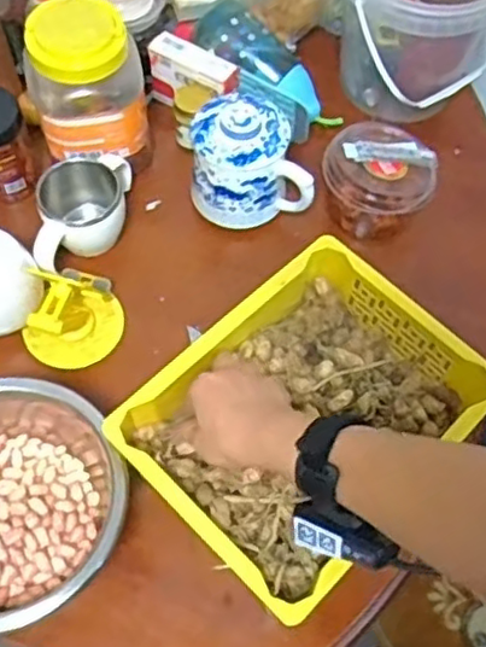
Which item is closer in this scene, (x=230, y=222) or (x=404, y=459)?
(x=404, y=459)

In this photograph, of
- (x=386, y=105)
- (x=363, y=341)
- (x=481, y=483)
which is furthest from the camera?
(x=386, y=105)

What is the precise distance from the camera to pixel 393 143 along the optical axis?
2.544ft

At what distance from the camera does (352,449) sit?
452 mm

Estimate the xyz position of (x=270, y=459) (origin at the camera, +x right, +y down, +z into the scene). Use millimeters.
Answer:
(20, 96, 523)

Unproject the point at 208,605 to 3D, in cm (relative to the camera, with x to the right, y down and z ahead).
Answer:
(-2.9, 23.9, 62.9)

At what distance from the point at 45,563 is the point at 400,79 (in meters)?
0.633

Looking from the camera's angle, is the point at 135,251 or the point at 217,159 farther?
the point at 135,251

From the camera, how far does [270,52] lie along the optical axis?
2.739 feet

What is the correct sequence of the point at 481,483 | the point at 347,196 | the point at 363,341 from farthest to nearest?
the point at 347,196
the point at 363,341
the point at 481,483

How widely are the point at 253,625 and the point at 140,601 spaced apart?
0.099m

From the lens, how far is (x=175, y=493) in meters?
0.576

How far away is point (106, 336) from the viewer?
0.743 metres

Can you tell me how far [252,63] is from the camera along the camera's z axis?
2.757ft

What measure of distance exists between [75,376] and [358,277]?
0.959 feet

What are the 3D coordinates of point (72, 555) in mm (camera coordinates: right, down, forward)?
(-142, 195, 625)

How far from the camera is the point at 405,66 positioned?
2.733ft

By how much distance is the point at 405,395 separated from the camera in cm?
65.8

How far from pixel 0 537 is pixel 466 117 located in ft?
2.216

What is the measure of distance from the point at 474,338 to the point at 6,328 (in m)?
0.478

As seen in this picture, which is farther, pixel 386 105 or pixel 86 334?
pixel 386 105

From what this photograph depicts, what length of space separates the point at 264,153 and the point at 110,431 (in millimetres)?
310

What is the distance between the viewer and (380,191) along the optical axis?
76.6 centimetres
